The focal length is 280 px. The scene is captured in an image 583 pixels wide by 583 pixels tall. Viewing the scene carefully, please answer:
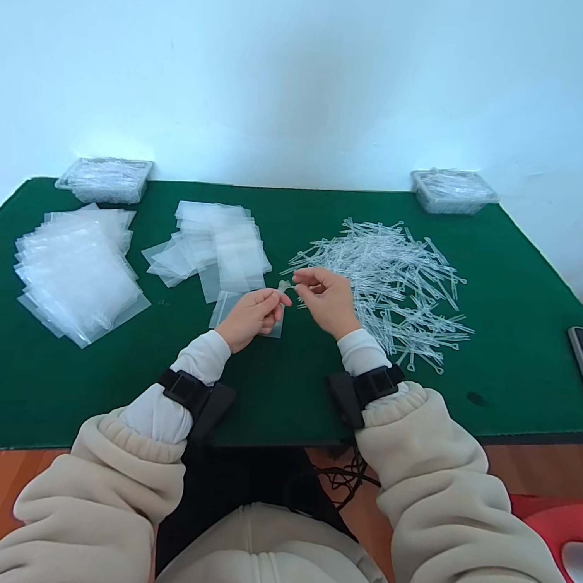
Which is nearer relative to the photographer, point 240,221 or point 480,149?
point 240,221

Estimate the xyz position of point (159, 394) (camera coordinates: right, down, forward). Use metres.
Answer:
(-0.159, 0.125, 0.332)

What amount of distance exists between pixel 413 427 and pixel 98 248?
21.57 inches

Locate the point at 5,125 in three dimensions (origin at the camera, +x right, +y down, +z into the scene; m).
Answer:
(-0.800, -0.463, 0.784)

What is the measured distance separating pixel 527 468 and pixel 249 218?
1.31 metres

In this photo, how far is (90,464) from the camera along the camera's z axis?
0.896 feet

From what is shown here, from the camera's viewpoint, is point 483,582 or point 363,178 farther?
point 363,178

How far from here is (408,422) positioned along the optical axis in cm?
31.8

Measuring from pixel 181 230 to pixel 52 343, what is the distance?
0.997 feet

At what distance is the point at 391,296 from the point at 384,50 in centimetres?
55.0

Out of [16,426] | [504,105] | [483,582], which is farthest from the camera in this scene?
[504,105]

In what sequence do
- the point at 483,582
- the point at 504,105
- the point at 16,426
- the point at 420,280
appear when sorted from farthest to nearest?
the point at 504,105 > the point at 420,280 > the point at 16,426 > the point at 483,582

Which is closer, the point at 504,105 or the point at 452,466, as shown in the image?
the point at 452,466

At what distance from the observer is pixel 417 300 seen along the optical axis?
530 millimetres

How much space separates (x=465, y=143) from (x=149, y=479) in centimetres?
90.3

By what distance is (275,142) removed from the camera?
78.3 cm

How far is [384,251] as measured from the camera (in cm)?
59.6

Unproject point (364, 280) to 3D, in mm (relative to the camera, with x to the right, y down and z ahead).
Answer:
(140, -21, 545)

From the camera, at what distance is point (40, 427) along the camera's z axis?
360 mm

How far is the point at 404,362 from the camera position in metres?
0.45

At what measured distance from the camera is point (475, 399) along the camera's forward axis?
0.41 metres

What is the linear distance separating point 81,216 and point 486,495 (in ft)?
2.39

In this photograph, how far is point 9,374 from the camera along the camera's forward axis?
1.239 feet
